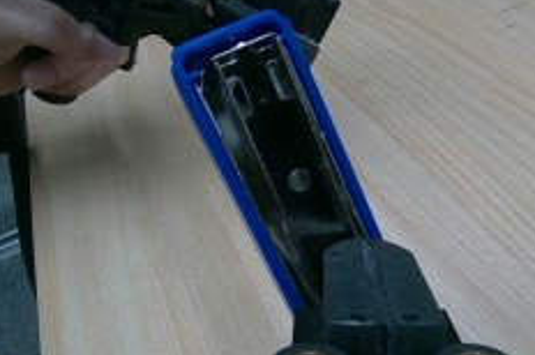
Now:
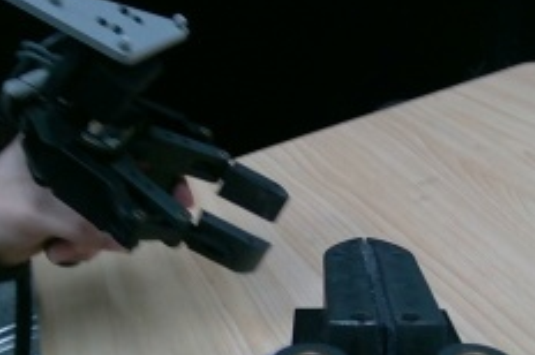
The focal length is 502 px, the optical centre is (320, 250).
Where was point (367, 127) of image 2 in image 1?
out of view
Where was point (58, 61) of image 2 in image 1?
moved
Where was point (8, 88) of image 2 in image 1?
moved
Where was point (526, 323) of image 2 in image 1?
out of view
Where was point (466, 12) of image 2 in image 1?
out of view
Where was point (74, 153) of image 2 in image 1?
out of view
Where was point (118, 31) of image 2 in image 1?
out of view
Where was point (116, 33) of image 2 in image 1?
out of view
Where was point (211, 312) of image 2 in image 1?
hidden
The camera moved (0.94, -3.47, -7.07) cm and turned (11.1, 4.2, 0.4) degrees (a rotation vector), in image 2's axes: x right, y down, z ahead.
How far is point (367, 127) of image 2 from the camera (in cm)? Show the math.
Match in image 1: out of view, so can't triangulate
Estimated depth ≈ 52.2 cm
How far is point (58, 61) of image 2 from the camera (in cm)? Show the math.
Match in image 1: it moved, so can't triangulate
Estimated depth ≈ 23.1 cm
